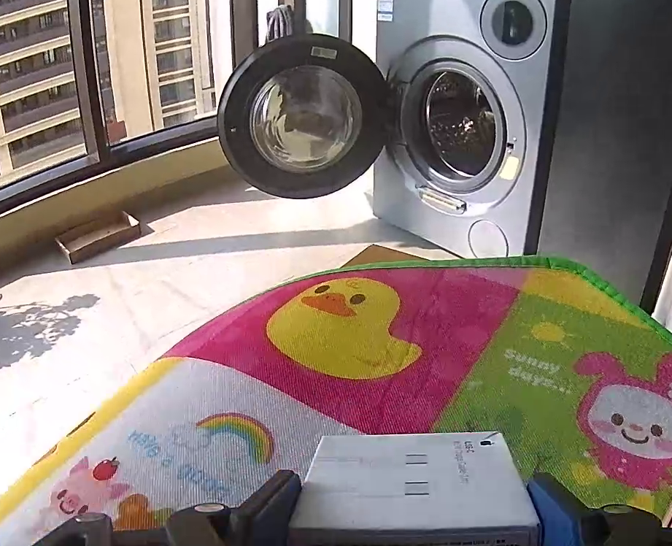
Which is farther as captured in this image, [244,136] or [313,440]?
[244,136]

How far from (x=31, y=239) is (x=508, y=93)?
1.654 m

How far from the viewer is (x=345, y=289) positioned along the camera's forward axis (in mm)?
454

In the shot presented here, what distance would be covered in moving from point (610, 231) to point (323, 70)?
2.925ft

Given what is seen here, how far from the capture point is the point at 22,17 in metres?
1.773

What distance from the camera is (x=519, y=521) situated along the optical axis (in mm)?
99

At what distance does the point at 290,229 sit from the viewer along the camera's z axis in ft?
5.974

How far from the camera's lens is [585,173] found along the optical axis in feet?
3.800

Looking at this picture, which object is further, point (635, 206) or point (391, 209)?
point (391, 209)

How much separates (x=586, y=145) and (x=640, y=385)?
94.8 centimetres

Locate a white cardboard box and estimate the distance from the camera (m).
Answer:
(416, 504), 0.110 m

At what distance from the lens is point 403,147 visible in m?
1.602

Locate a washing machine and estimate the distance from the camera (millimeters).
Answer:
[464, 109], 1449 millimeters

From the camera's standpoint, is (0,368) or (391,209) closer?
(0,368)

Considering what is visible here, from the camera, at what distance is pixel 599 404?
1.065 feet

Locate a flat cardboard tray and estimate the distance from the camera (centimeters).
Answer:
(99, 235), 181.3 centimeters

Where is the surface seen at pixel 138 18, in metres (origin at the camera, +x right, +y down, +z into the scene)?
(-0.871, -1.108, 2.058)

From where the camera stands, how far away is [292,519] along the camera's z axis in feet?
0.359

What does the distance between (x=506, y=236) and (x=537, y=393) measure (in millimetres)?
1111

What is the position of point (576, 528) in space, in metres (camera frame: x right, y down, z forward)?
(0.043, 0.046, 0.084)

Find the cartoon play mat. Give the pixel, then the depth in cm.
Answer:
(406, 328), 40.6 cm
